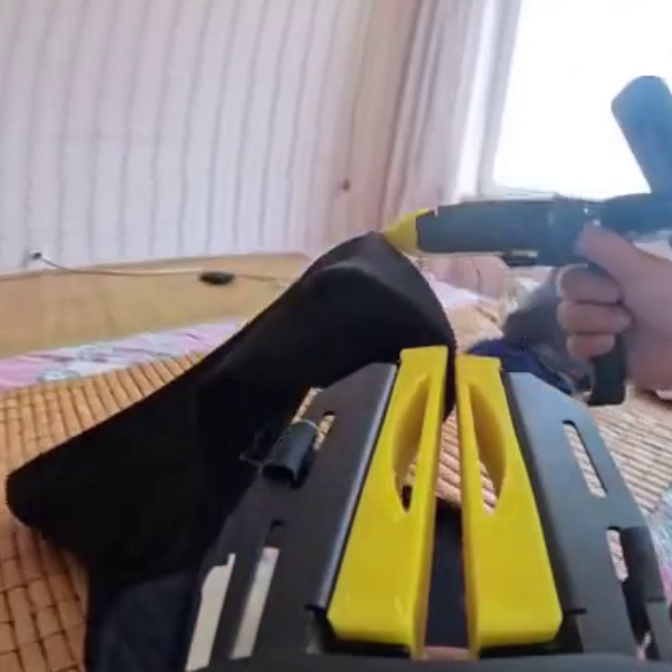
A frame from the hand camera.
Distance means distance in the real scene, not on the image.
Please estimate how far point (71,387) lies from point (548,153). Reply in plain English.
=> The vector from point (71,387) to point (548,153) has a length of 2.3 meters.
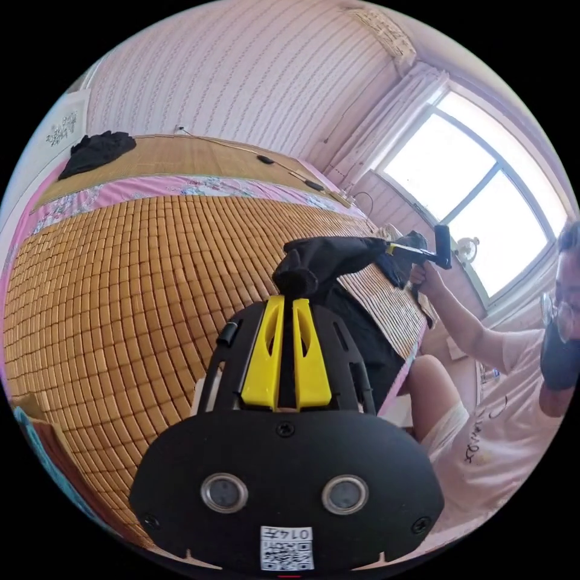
Please estimate how far point (185,308) lies from point (315,378). Reply in plain English.
=> The vector from point (185,308) to point (315,378) has a length of 0.3 meters.
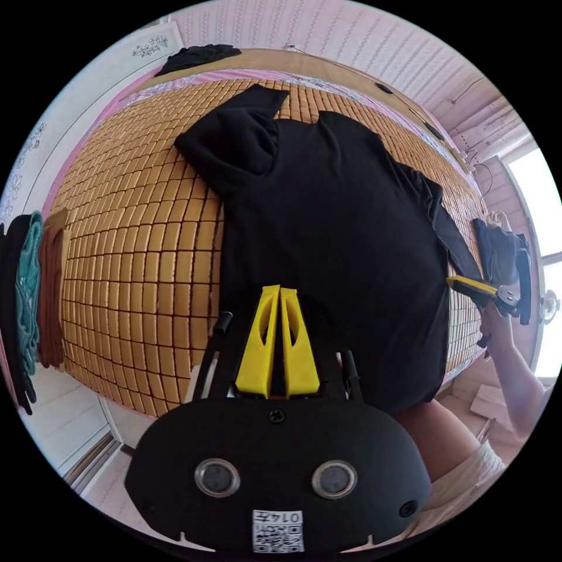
Please estimate how far point (328,164) lies from point (353,265). Reply in plain English.
=> The vector from point (328,164) to point (353,265) has a length of 0.2 meters.
